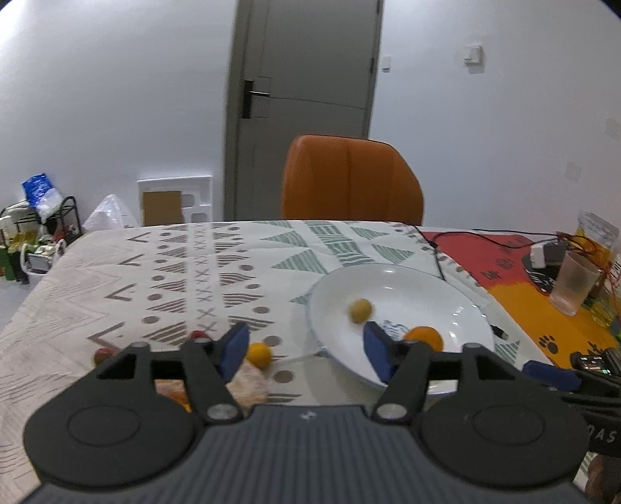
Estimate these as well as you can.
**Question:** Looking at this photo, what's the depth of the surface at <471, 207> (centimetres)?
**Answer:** 103.0 cm.

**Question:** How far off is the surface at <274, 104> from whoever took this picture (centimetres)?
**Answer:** 152.7 cm.

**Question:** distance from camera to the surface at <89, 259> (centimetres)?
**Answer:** 37.8 cm.

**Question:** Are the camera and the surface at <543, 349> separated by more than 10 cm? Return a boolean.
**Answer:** True

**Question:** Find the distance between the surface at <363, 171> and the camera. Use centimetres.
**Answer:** 87.7 cm.

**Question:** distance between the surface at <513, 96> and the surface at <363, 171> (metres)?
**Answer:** 0.657 m.

